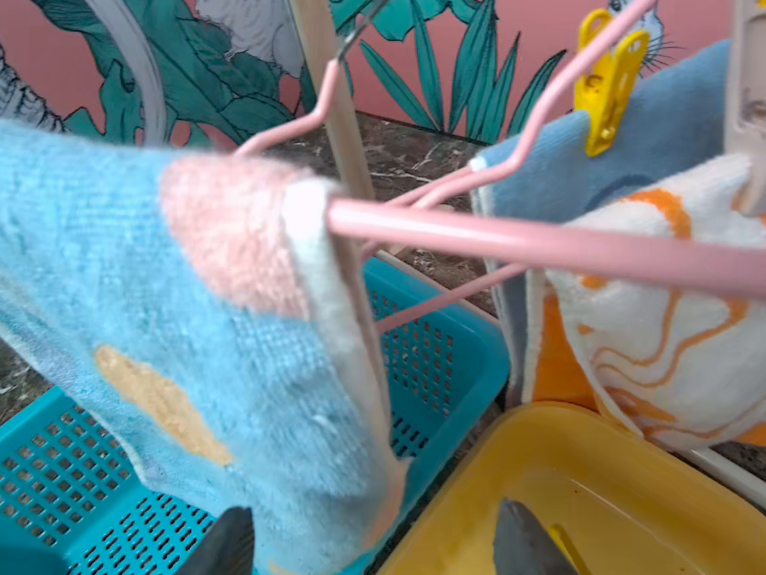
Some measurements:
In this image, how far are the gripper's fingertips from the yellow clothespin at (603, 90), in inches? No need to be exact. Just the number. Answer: 7
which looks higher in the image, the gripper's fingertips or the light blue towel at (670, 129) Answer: the light blue towel at (670, 129)
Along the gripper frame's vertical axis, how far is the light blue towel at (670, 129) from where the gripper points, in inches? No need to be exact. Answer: up by 2
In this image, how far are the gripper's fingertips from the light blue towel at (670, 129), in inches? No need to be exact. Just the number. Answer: 8
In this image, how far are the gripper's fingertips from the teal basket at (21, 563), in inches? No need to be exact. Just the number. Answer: 15
